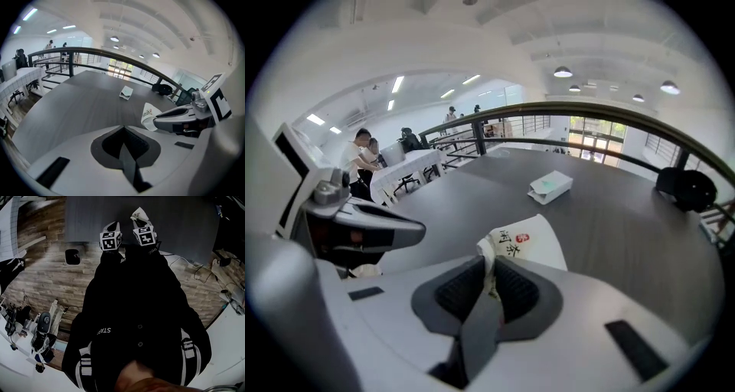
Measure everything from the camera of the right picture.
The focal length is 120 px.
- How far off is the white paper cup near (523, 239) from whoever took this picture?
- The white paper cup near (523, 239) lies at roughly 12.0 centimeters from the camera.
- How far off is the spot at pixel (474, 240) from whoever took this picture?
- The spot at pixel (474, 240) lies at roughly 23.0 centimeters from the camera.
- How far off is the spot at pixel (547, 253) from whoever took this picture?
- The spot at pixel (547, 253) lies at roughly 11.0 centimeters from the camera.
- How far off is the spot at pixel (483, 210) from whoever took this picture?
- The spot at pixel (483, 210) lies at roughly 30.0 centimeters from the camera.
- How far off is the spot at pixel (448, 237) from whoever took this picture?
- The spot at pixel (448, 237) lies at roughly 24.5 centimeters from the camera.
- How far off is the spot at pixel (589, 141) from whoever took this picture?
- The spot at pixel (589, 141) lies at roughly 466.8 centimeters from the camera.
